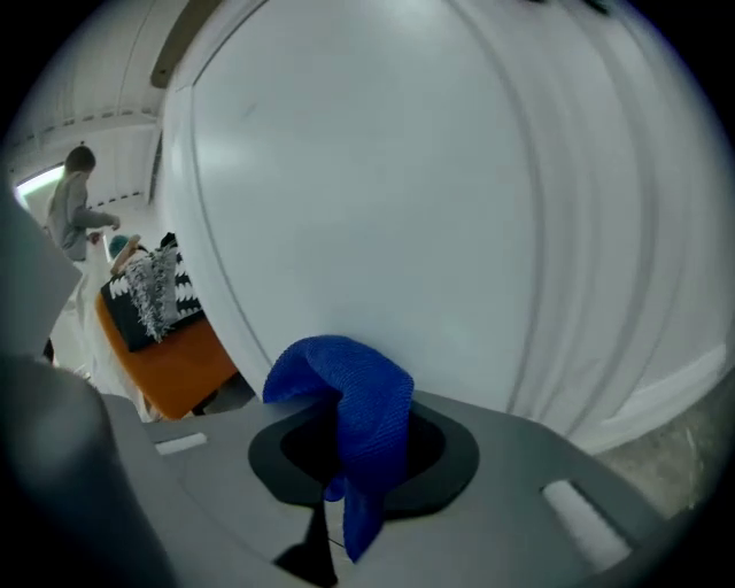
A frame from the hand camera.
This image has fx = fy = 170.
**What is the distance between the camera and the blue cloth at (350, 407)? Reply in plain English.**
The blue cloth at (350, 407) sits about 2.8 inches away.

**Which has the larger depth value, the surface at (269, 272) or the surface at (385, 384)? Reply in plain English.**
I think the surface at (269, 272).

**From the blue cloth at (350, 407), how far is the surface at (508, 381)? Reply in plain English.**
Just about 3.1 inches.

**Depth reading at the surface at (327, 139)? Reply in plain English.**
The depth is 2.1 inches.

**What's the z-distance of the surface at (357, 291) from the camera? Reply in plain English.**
It's about 3.1 inches away.

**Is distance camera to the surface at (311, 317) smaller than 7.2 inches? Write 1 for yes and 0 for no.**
1

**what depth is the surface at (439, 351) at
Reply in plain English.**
About 3.0 inches.

